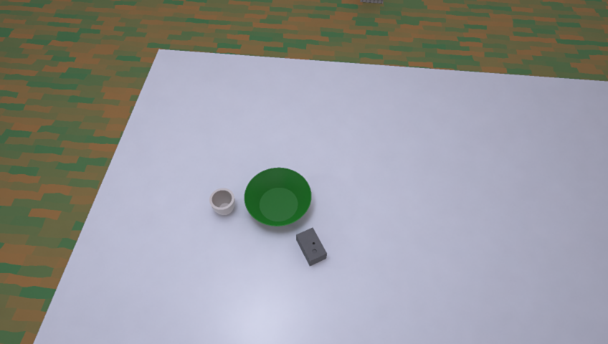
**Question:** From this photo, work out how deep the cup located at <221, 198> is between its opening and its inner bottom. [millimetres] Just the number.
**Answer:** 40

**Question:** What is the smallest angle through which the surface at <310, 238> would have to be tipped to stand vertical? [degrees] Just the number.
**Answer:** 90

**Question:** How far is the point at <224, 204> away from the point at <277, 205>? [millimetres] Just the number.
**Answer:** 112

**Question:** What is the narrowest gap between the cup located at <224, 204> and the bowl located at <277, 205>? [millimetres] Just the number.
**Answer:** 19

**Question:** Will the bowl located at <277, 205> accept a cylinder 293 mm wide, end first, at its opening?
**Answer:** No

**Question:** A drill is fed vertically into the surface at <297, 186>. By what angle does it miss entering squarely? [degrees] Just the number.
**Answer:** 54

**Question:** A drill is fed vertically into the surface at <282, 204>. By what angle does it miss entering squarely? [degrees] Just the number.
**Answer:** 0

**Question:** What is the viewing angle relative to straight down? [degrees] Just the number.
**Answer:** 33

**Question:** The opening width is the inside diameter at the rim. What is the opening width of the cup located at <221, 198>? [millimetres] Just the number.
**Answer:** 40

